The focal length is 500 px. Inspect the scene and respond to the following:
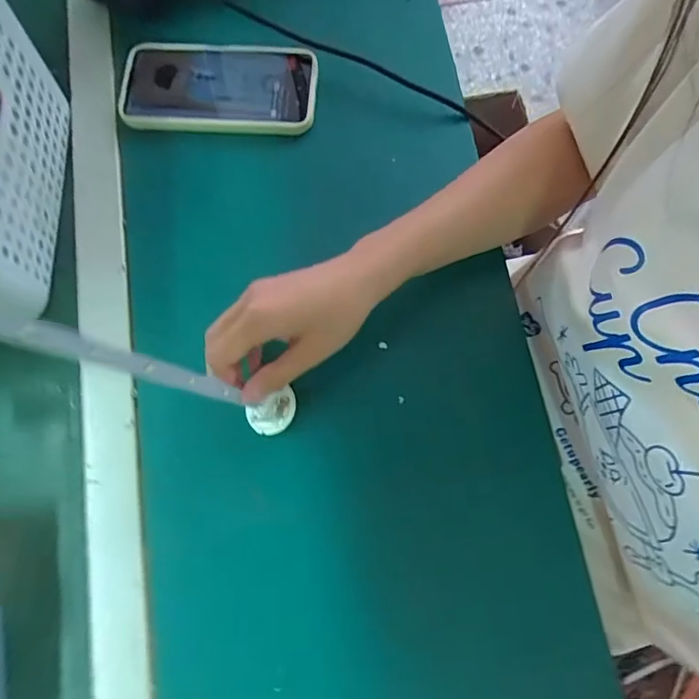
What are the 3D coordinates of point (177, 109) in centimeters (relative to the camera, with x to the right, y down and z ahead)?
(-14.2, -19.8, 41.0)

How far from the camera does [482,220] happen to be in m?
0.327

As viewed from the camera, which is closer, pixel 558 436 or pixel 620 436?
pixel 620 436

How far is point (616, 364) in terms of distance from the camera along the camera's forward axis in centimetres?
25.8

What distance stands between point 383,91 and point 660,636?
1.467 feet

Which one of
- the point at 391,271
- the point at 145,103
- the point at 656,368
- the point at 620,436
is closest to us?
the point at 656,368

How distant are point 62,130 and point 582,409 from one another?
461mm

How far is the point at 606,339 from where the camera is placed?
0.262 m

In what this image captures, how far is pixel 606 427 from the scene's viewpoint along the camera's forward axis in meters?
0.290

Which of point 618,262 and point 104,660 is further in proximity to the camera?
point 104,660

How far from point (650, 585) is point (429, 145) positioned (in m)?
0.386

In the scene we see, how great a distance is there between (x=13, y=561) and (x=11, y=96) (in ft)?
1.086

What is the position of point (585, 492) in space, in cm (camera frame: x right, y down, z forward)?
(17.6, 10.7, 37.1)

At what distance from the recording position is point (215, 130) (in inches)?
16.49

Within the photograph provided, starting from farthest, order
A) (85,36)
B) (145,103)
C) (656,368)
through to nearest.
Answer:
(85,36) > (145,103) > (656,368)

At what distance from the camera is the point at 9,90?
0.352m

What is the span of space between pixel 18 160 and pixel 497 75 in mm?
1265

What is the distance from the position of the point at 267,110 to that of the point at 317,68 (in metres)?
0.056

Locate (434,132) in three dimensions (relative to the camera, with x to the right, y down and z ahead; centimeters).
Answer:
(7.6, -19.4, 44.4)

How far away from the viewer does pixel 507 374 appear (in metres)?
0.444

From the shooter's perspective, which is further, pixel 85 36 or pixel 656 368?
pixel 85 36

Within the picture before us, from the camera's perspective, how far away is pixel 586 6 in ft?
4.398

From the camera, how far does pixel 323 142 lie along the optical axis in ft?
1.459
